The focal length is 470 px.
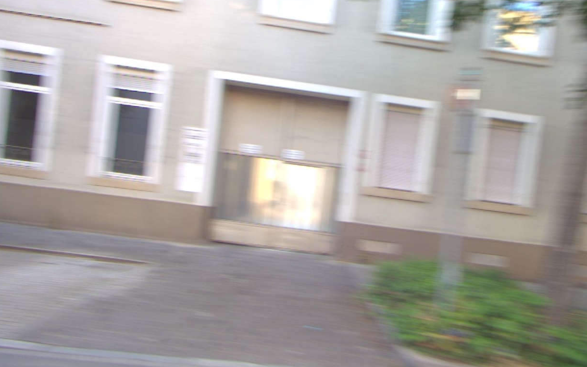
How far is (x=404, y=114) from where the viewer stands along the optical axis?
11.1 meters

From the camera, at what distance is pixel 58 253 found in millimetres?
8759

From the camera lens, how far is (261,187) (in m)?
11.6

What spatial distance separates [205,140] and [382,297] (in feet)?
19.6

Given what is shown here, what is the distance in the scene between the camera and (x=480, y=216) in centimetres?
1081

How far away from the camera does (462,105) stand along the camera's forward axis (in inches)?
191

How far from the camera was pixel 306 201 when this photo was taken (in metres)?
11.6

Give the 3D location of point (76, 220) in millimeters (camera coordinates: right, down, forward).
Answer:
(-4777, 803, 11081)

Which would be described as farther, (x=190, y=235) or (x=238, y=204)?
(x=238, y=204)

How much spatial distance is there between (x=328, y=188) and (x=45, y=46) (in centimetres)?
697

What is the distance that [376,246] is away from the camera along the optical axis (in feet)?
35.5

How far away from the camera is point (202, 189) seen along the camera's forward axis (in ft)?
36.3

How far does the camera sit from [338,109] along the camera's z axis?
1165 centimetres

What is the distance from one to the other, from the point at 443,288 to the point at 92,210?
329 inches

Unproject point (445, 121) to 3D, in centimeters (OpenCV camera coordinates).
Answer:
(356, -139, 1089)

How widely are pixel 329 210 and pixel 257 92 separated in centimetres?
322

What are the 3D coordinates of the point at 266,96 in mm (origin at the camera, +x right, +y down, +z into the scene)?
(-619, -1999, 11715)

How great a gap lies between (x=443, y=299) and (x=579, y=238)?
1.75 metres

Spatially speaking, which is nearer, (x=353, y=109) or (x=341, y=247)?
(x=341, y=247)

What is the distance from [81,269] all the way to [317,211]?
5.42 metres

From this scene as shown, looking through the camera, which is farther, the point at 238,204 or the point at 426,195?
the point at 238,204
